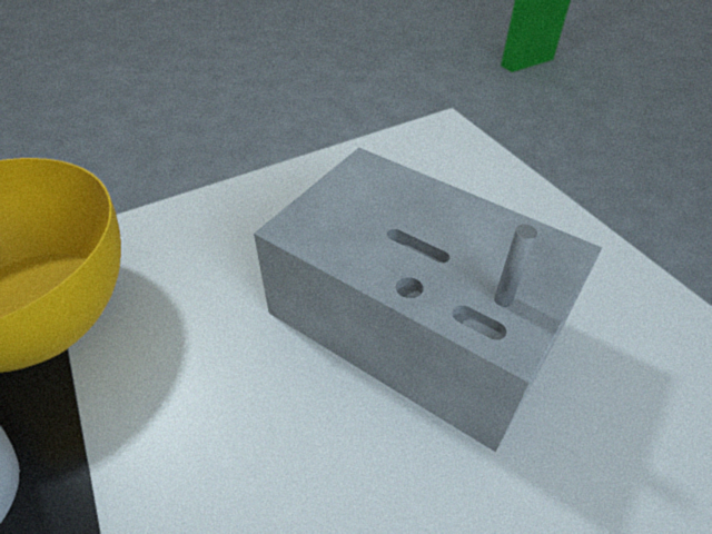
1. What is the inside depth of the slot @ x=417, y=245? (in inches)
0.4
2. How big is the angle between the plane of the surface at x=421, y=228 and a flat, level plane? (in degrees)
0
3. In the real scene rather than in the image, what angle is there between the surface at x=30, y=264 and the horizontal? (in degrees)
0
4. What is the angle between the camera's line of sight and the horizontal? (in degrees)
47
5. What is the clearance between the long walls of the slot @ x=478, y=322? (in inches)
0.5
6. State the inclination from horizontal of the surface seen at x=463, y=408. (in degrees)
90
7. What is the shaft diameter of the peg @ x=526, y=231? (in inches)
0.4
